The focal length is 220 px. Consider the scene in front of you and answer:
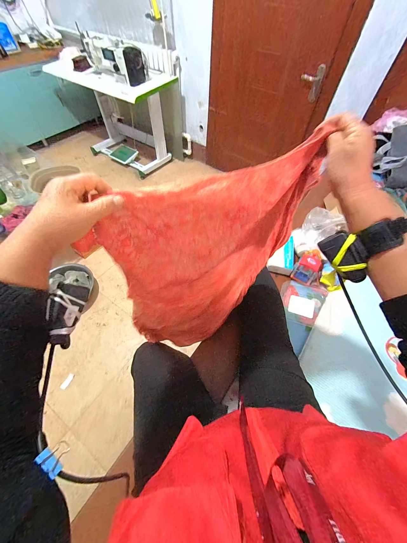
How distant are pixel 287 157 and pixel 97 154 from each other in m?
2.521

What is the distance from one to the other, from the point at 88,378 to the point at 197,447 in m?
1.106

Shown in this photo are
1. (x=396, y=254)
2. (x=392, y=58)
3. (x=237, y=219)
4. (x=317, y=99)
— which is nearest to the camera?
(x=396, y=254)

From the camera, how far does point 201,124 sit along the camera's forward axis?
2077mm

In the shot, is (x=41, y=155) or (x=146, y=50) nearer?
(x=146, y=50)

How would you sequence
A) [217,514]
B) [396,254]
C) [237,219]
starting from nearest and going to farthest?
[217,514]
[396,254]
[237,219]

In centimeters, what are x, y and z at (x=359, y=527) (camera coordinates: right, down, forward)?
(13.1, 21.4, 18.3)

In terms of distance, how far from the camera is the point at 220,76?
1784mm

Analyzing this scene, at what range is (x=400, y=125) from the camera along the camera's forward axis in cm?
132.3

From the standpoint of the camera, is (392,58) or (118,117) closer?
(392,58)

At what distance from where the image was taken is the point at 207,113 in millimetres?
2031

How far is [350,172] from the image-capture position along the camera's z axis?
0.288 m

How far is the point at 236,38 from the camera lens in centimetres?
157.3

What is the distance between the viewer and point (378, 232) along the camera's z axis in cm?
28.5

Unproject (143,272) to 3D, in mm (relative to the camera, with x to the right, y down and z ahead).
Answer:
(-98, 2, 359)

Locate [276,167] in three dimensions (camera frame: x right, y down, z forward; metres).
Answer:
(0.109, -0.156, 0.328)

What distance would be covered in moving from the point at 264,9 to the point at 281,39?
200 mm

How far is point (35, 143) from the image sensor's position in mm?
2096

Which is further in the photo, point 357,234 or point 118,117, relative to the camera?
point 118,117

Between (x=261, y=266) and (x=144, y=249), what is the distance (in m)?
0.323

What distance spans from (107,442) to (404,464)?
1195mm

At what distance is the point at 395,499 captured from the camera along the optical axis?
0.184m

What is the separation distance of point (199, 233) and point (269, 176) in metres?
0.139
